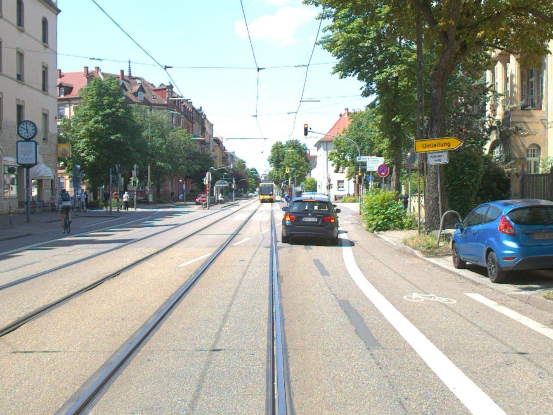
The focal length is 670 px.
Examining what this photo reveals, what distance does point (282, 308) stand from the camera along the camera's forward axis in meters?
8.99

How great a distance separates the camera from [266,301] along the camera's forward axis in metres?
9.63

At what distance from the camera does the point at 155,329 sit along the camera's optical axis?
7.73 metres

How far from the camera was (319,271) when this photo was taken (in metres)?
13.1

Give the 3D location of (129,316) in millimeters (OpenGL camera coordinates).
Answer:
(-1829, -1297, -8381)

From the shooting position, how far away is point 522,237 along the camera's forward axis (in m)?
11.9

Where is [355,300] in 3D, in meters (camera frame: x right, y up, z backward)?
(1.13, -1.28, -9.62)

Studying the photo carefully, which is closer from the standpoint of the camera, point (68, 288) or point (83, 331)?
point (83, 331)

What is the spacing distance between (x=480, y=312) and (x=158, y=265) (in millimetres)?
7484

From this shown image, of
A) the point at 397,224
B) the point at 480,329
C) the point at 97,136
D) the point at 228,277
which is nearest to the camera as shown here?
the point at 480,329

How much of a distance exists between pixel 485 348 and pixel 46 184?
48.3 meters

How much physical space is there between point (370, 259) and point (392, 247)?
4.54 m

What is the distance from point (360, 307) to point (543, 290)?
11.6 ft

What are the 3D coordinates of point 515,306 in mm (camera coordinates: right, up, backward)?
(3490, -1382, -9680)

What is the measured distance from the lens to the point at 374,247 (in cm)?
2037

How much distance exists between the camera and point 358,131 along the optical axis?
71.4m

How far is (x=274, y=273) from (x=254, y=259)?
7.53 ft

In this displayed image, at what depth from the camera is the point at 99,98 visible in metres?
70.5

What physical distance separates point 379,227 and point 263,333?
2214 cm

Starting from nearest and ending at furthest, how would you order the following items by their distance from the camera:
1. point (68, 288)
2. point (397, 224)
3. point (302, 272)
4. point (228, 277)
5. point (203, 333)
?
1. point (203, 333)
2. point (68, 288)
3. point (228, 277)
4. point (302, 272)
5. point (397, 224)

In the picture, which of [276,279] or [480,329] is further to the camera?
[276,279]

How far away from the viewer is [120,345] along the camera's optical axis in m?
6.73

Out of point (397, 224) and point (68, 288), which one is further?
point (397, 224)
